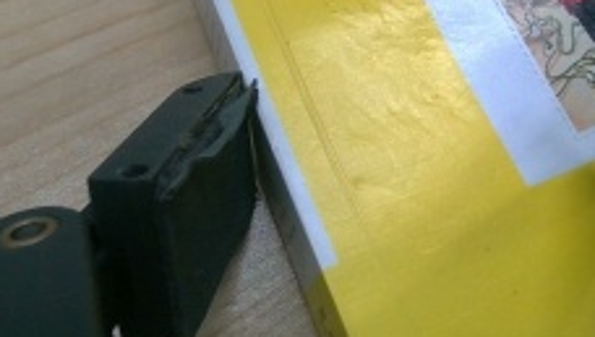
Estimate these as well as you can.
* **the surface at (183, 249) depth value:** 0.070 m
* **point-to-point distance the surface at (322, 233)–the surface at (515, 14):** 0.061 m
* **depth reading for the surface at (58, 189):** 0.103 m
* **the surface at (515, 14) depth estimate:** 0.108 m
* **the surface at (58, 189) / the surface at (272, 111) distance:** 0.039 m
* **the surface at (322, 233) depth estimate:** 0.087 m
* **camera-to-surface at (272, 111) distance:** 0.095 m
